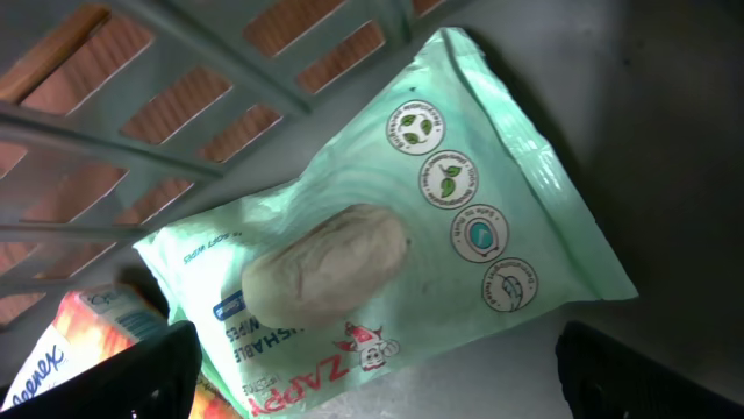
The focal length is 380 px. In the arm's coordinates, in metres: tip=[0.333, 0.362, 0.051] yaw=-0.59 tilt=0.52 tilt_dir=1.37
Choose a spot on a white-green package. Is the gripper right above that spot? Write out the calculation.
White-green package: at (443, 156)
Where the gripper would land: (371, 343)
Offset right in the picture ≈ 0.018 m
Offset up in the picture ≈ 0.047 m
Picture right, in the arm's axes = (cos(yaw), sin(yaw)) = (cos(-0.59), sin(-0.59)) = (0.831, -0.556)
Picture up, in the arm's axes = (-sin(yaw), cos(yaw)) = (0.556, 0.831)
Move = offset right · picture right + offset up · picture up = 0.018 · (0.831, -0.556) + 0.047 · (0.556, 0.831) = (0.041, 0.029) m
Goal = tip + move = (0.333, 0.362) + (0.041, 0.029) = (0.374, 0.391) m
Length of the move = √(0.041² + 0.029²) = 0.050 m
Lined up (within 0.02 m)? 0.050 ≥ 0.02, so no
